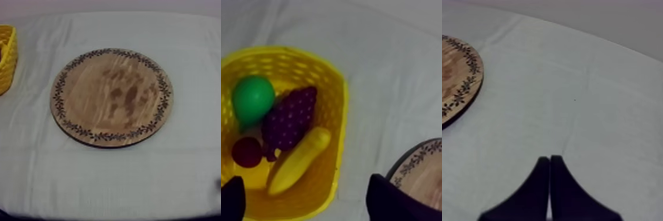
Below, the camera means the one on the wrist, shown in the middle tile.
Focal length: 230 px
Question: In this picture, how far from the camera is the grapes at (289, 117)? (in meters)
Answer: 0.339

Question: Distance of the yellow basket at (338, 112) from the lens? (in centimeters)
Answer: 30.7

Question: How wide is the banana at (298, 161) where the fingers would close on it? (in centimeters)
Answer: 3.4

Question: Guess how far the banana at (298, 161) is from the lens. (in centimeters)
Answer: 32.9

